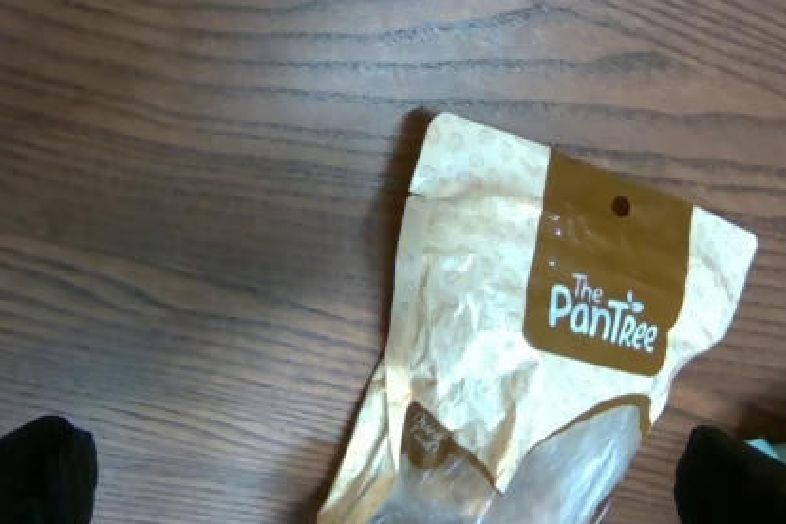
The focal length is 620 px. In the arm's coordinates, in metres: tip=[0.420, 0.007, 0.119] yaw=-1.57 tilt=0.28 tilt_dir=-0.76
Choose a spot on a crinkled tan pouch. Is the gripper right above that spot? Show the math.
Crinkled tan pouch: pixel (570, 274)
Spot straight below the gripper: (305, 241)
Gap right in the image ≈ 0.084 m
Gap up in the image ≈ -0.006 m
Image right, in the arm's axes = (cos(yaw), sin(yaw)) = (cos(-1.57), sin(-1.57)) = (0.001, -1.000)
Image up, in the arm's axes = (-sin(yaw), cos(yaw)) = (1.000, 0.001)
Move = gap right * image right + gap up * image up = 0.084 * (0.001, -1.000) + (-0.006) * (1.000, 0.001) = (-0.006, -0.084) m
Target = tip + move = (0.420, 0.007) + (-0.006, -0.084) = (0.414, -0.077) m
Distance to move = sqrt((-0.006)^2 + (-0.084)^2) = 0.084 m
Lined up (within 0.02 m)? 0.084 >= 0.02, so no
